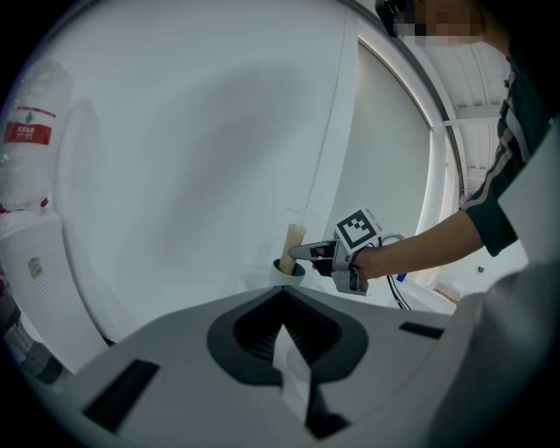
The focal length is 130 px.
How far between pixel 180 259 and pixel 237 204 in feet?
0.764

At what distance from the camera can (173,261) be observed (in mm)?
315

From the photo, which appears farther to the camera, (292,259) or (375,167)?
(375,167)

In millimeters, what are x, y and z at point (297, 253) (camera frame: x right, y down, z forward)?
(38, 66, 290)

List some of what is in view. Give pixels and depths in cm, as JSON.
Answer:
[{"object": "toothbrush", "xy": [295, 239], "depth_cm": 31.4}, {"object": "cup", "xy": [285, 279], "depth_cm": 26.2}]

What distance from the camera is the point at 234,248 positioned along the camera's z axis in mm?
360

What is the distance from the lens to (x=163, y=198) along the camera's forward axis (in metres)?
0.275

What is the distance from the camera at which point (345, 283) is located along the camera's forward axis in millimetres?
227

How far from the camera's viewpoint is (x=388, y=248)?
0.672ft

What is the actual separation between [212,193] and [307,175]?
0.891 ft

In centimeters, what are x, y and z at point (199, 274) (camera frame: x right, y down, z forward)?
(-24.2, 15.2, 34.6)

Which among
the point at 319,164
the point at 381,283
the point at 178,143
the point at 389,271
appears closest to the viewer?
the point at 389,271

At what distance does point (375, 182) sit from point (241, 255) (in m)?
0.812

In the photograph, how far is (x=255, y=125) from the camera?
304mm

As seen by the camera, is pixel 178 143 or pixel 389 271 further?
pixel 178 143

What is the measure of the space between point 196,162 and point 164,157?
0.091 meters

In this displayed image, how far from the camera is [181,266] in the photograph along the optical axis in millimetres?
324

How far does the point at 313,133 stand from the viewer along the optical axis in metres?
0.351
